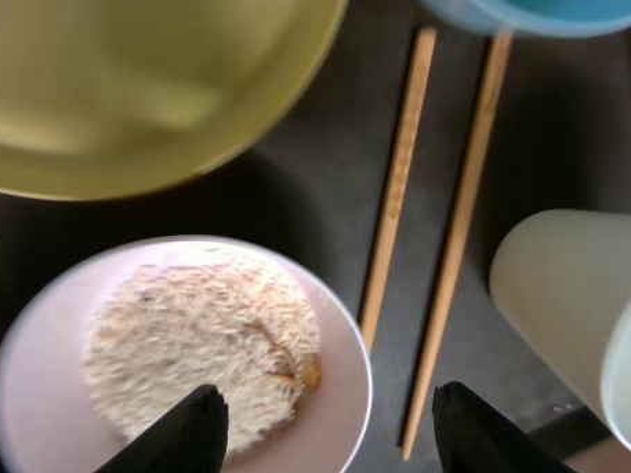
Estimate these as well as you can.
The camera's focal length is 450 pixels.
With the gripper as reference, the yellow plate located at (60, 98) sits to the left.
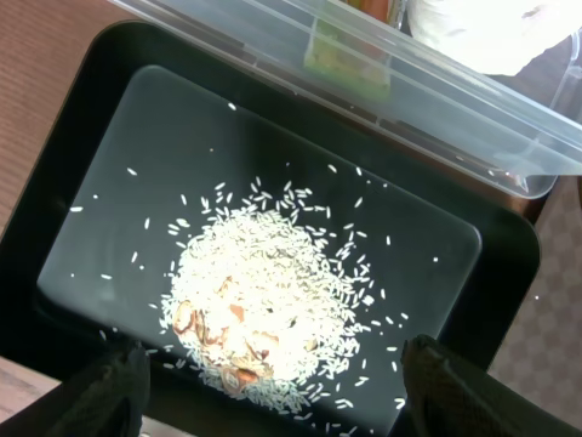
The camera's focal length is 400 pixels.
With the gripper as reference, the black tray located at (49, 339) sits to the left.
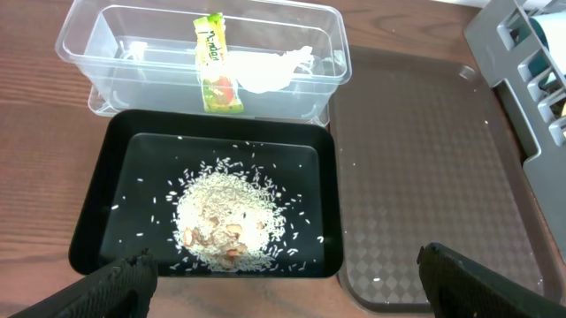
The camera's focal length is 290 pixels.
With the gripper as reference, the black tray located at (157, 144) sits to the left.
